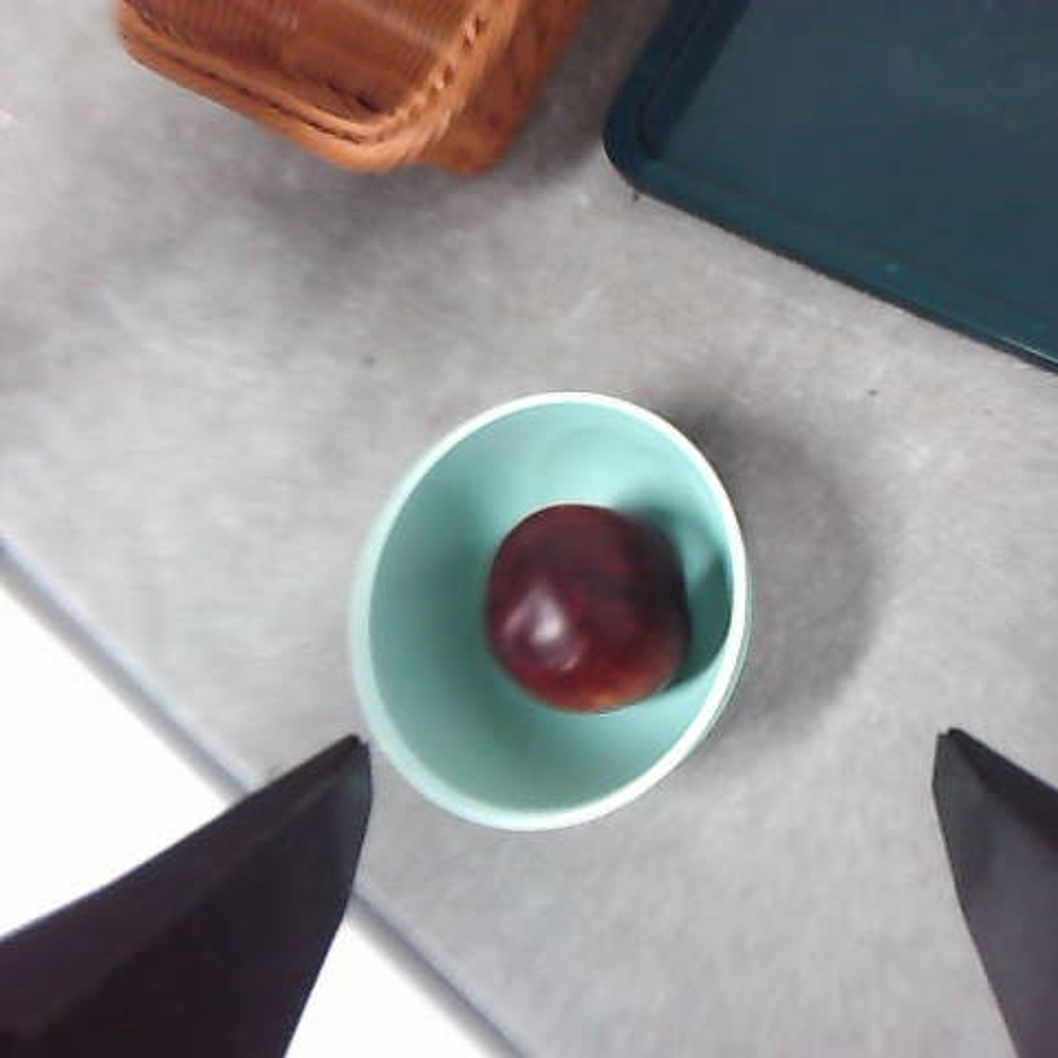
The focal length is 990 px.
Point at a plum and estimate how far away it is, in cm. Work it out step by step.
Location: (587, 607)
Endpoints: (587, 505), (587, 710)
Span in pixels = 710 - 505 = 205 px
Actual span ≈ 5.7 cm
Depth = focal length · actual span / span in pixels = 990 · 5.7 / 205 = 27.5 cm
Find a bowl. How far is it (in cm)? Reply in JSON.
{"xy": [426, 664], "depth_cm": 30.0}
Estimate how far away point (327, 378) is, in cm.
39.2
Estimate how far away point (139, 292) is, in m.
0.44
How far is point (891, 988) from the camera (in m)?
0.27
